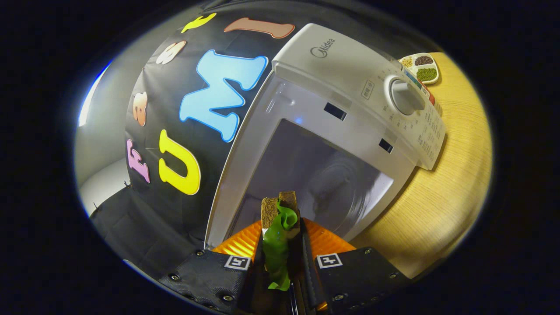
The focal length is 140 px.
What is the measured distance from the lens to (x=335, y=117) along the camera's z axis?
4.60 inches

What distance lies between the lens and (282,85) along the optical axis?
0.349ft

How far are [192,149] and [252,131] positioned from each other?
528 millimetres

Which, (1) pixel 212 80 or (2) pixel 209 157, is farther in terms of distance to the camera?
(2) pixel 209 157

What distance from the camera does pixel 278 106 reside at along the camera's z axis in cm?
11.5

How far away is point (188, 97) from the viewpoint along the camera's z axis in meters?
0.422

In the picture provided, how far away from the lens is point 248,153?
130 mm

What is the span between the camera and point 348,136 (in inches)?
4.89

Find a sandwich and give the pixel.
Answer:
(280,227)

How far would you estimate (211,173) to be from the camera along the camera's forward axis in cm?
54.4

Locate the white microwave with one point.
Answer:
[350,87]

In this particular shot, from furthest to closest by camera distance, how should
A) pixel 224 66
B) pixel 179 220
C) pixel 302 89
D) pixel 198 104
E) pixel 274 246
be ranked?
1. pixel 179 220
2. pixel 198 104
3. pixel 224 66
4. pixel 302 89
5. pixel 274 246

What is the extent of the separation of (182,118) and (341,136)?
24.17 inches

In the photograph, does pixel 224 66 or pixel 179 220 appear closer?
pixel 224 66

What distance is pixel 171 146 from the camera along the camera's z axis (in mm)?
516

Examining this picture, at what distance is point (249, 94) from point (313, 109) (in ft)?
1.271

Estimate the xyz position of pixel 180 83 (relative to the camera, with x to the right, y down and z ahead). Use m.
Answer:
(-0.445, -0.395, 0.397)

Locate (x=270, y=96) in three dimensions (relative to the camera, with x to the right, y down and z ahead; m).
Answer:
(-0.012, -0.065, 0.111)

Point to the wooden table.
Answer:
(455,175)

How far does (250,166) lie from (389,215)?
8.52 inches
